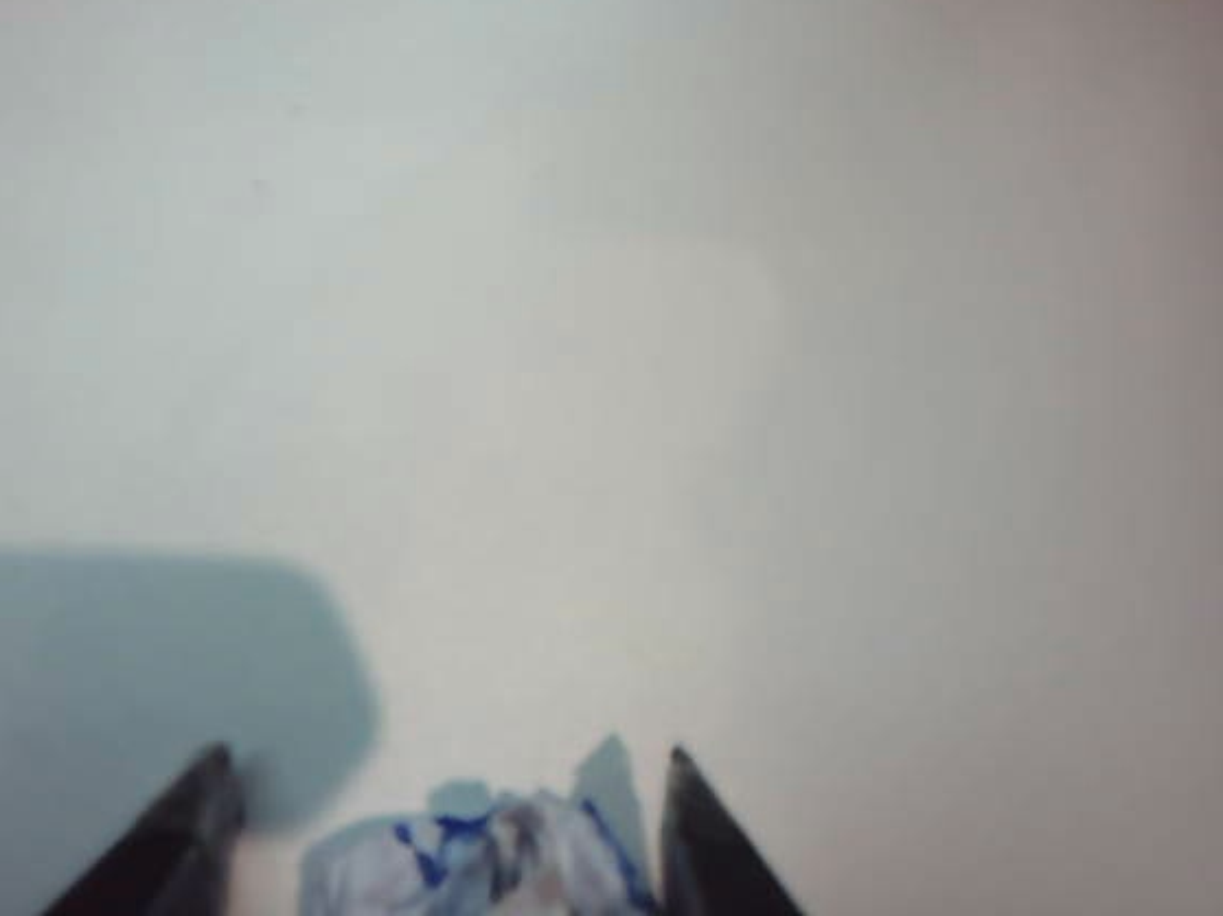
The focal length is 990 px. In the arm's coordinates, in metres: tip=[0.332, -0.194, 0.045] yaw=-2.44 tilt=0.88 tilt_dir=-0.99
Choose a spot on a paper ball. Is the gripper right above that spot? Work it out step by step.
Paper ball: at (478, 862)
Going straight down, the gripper lands at: (432, 788)
Error right in the picture ~ 0.006 m
Error up in the picture ~ -0.007 m
Picture right, in the arm's axes = (cos(yaw), sin(yaw)) = (cos(-2.44), sin(-2.44)) = (-0.764, -0.645)
Picture up, in the arm's axes = (-sin(yaw), cos(yaw)) = (0.645, -0.764)
Move = error right * picture right + error up * picture up = 0.006 * (-0.764, -0.645) + (-0.007) * (0.645, -0.764) = (-0.009, 0.001) m
New position = tip + move = (0.332, -0.194) + (-0.009, 0.001) = (0.323, -0.193) m
Distance to move = sqrt((-0.009)**2 + 0.001**2) = 0.009 m
Lined up (within 0.02 m)? 0.009 < 0.02, so yes
